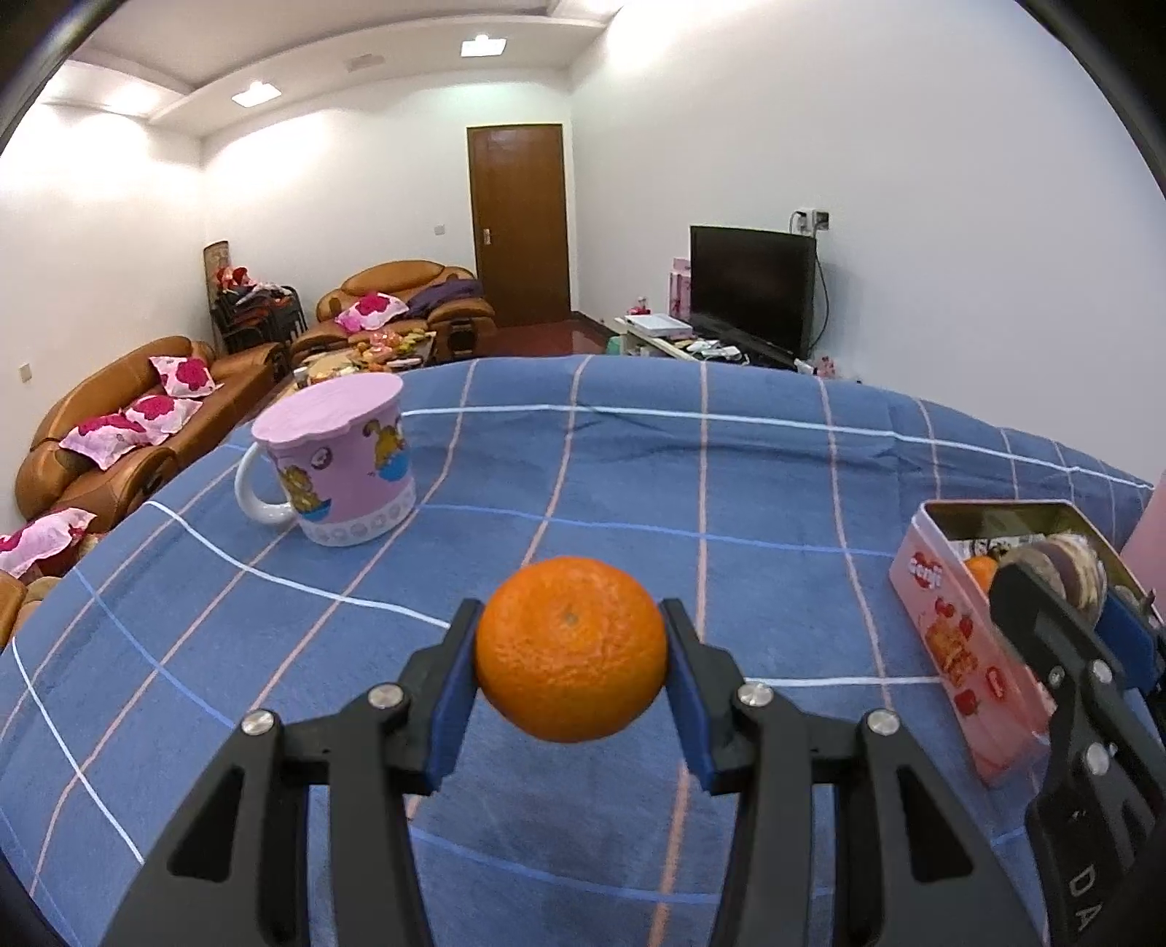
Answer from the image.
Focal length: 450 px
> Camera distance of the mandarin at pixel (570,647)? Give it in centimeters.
The camera is 8.9 cm from the mandarin at pixel (570,647).
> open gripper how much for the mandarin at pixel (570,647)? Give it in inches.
Just about 1.7 in.
